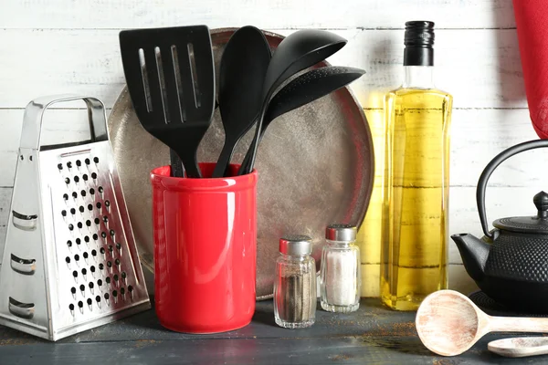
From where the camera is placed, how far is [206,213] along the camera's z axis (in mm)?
866

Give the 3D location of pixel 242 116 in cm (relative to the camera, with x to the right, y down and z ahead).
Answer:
(-4, -9, 94)

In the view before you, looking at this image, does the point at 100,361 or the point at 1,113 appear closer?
the point at 100,361

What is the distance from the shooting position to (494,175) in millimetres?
1071

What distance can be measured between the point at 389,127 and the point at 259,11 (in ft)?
0.88

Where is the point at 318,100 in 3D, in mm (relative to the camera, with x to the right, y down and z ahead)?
(69, -128, 1037)

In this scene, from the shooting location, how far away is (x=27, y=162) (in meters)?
0.87

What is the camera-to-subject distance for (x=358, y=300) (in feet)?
3.32

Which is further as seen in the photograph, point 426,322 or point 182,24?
point 182,24

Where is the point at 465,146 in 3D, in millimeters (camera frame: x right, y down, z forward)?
(307, -58, 1063)

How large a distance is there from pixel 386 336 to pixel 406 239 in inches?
6.5

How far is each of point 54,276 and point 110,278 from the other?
0.09m

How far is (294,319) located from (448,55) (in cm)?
48

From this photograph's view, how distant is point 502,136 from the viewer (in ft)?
3.48

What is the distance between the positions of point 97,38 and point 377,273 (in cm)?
58

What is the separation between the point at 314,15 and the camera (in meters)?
1.03

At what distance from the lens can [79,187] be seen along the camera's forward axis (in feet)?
2.98

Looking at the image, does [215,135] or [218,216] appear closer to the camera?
[218,216]

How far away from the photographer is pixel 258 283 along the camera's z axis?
1057 millimetres

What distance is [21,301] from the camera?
90 cm

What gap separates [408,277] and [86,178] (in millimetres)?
496
